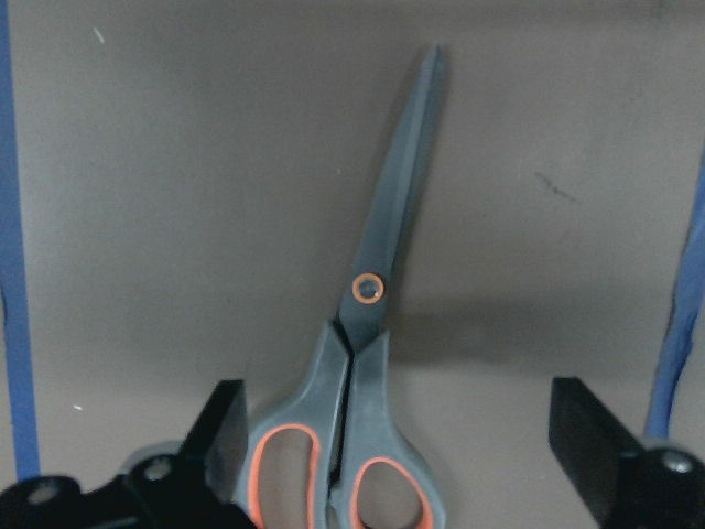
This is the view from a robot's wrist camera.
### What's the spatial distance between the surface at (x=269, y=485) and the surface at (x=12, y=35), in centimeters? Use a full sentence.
A string stretched from the surface at (x=269, y=485) to the surface at (x=12, y=35) would measure 18.0 cm.

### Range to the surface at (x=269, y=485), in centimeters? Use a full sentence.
The surface at (x=269, y=485) sits 19.5 cm from the camera.

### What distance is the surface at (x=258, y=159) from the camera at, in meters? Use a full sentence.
The surface at (x=258, y=159) is at a depth of 0.174 m.

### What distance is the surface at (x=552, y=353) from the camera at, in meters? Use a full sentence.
The camera sees the surface at (x=552, y=353) at a depth of 0.185 m.

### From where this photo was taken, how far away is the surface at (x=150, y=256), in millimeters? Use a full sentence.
From where the picture was taken, the surface at (x=150, y=256) is about 180 mm away.

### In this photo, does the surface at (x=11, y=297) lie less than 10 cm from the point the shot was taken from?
no

